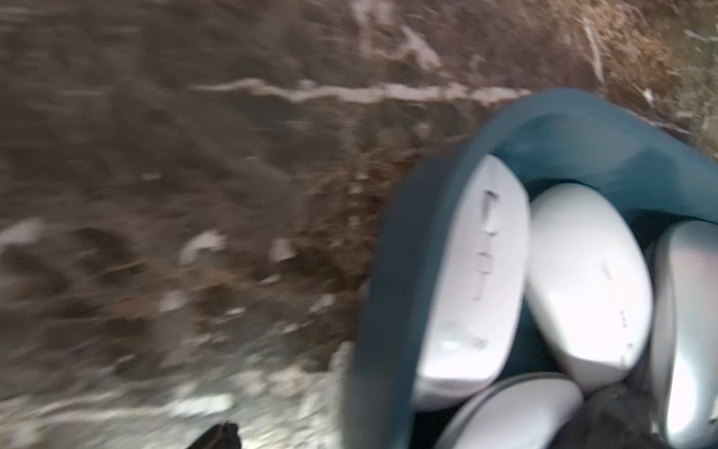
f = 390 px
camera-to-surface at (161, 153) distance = 13.5 centimetres.
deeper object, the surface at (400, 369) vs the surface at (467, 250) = The surface at (467, 250).
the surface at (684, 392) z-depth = 16.2 centimetres.
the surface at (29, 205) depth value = 12.7 centimetres.
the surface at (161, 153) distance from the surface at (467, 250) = 10.6 centimetres.
